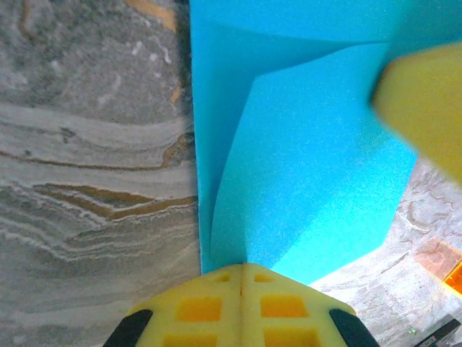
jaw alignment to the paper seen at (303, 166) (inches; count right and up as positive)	+0.7, +1.5
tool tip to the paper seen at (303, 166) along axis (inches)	0.3
